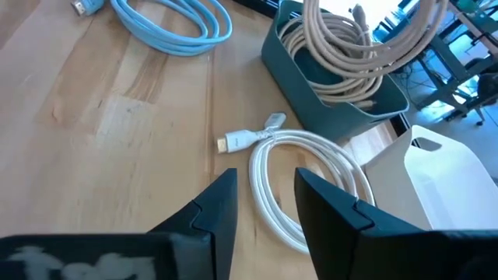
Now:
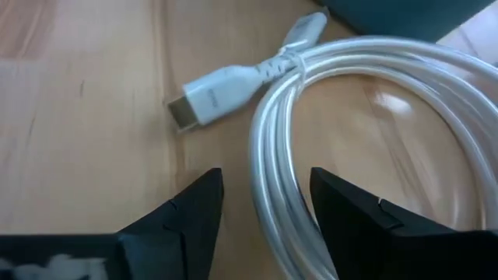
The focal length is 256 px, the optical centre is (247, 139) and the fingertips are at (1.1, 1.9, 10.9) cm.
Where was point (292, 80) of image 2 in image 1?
[269, 141]
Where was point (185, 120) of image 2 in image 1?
[222, 149]
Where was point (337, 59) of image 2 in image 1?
[290, 137]
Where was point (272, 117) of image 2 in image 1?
[260, 156]
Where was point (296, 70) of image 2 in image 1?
[272, 137]
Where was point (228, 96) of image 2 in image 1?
[242, 142]
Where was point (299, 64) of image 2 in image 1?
[273, 136]
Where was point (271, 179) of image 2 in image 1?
[260, 185]
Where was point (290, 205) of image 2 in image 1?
[270, 203]
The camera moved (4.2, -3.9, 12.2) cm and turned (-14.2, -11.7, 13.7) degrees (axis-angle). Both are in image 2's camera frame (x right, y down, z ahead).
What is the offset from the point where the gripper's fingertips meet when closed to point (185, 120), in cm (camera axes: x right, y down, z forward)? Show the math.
Match in image 1: (222, 149)
Lens distortion: small
Corrected for the turn = (222, 149) rotated by (14.2, 11.7, -13.7) degrees = (270, 85)
Disparity in x = 270 - 185 = 85 px
Pixels from centre = 270 - 247 = 23 px
Depth = (focal length * move right - pixels from centre * move ahead) / disparity = (256 * 4.2 - 23 * 12.2) / 85 = (1075.2 - 280.6) / 85 = 794.6 / 85 = 9.3 cm
Right of the camera = (x - centre x) * depth / focal length = (185 - 247) * 9.3 / 256 = -2.3 cm
Down from the camera = (y - centre y) * depth / focal length = (120 - 139) * 9.3 / 256 = -0.7 cm
Offset = (right, down, depth) - fingertips = (-2.3, -0.7, 9.3) - (1.1, 1.9, 10.9) = (-3.4, -2.6, -1.6) cm
Would the fingertips close on that exact spot? no
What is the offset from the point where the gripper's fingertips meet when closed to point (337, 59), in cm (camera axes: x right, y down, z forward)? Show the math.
Match in image 1: (290, 137)
Lens distortion: small
Corrected for the turn = (290, 137) rotated by (14.2, 11.7, -13.7) degrees = (339, 52)
Disparity in y = 52 - 59 = -7 px, too small to triangulate
Depth ~ 12.7 cm
Right of the camera = (x - centre x) * depth / focal length = (337 - 247) * 12.7 / 256 = 4.5 cm
Down from the camera = (y - centre y) * depth / focal length = (59 - 139) * 12.7 / 256 = -4.0 cm
Offset = (right, down, depth) - fingertips = (4.5, -4.0, 12.7) - (1.1, 1.9, 10.9) = (3.4, -5.9, 1.8) cm
Would the fingertips close on that exact spot? no
